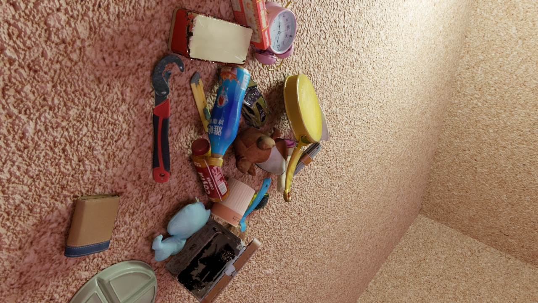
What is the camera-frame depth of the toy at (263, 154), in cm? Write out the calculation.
Edge pixels: (232, 144), (294, 144)
Real size across the line of sight ≈ 16.2 cm
Apparent size = 294 − 232 = 62 px
Focal length ≈ 390 px
Distance = focal length × real size / apparent size = 390 × 16.2 / 62 = 101.9 cm
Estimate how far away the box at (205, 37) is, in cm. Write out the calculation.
Edge pixels: (170, 29), (248, 49)
Real size across the line of sight ≈ 15.9 cm
Apparent size = √((248 − 170)² + (49 − 29)²) = 81 px
Distance = focal length × real size / apparent size = 390 × 15.9 / 81 = 76.6 cm
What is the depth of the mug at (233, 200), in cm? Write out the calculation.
Edge pixels: (243, 183), (222, 219)
Real size across the line of sight ≈ 11.1 cm
Apparent size = √((243 − 222)² + (219 − 183)²) = 42 px
Distance = focal length × real size / apparent size = 390 × 11.1 / 42 = 103.1 cm
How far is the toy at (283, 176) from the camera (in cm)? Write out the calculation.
Edge pixels: (289, 147), (279, 192)
Real size across the line of sight ≈ 13.5 cm
Apparent size = √((289 − 279)² + (192 − 147)²) = 46 px
Distance = focal length × real size / apparent size = 390 × 13.5 / 46 = 114.5 cm
